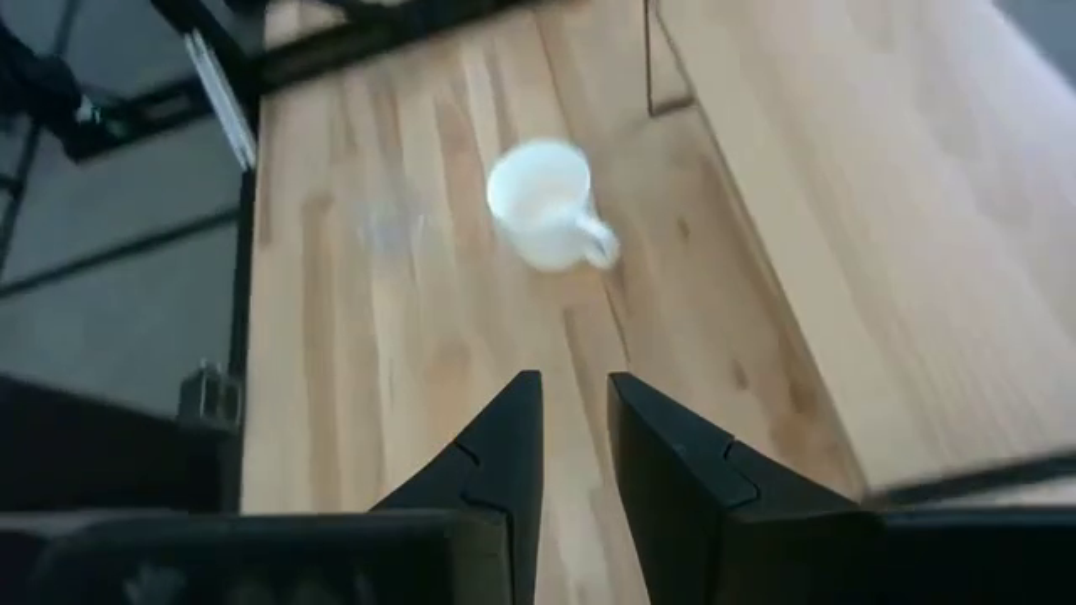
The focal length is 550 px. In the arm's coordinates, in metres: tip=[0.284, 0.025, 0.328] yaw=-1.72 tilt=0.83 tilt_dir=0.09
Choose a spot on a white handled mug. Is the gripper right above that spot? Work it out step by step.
White handled mug: pixel (547, 207)
Going straight down, the gripper lands at: (664, 514)
Gap right in the image ≈ -0.070 m
Gap up in the image ≈ 0.232 m
Image right, in the arm's axes = (cos(yaw), sin(yaw)) = (cos(-1.72), sin(-1.72)) = (-0.149, -0.989)
Image up, in the arm's axes = (-sin(yaw), cos(yaw)) = (0.989, -0.149)
Move = gap right × image right + gap up × image up = -0.070 × (-0.149, -0.989) + 0.232 × (0.989, -0.149) = (0.240, 0.035) m
Target = tip + move = (0.284, 0.025) + (0.240, 0.035) = (0.524, 0.060) m
Distance to move = √(0.240² + 0.035²) = 0.243 m
Lined up (within 0.02 m)? 0.243 ≥ 0.02, so no
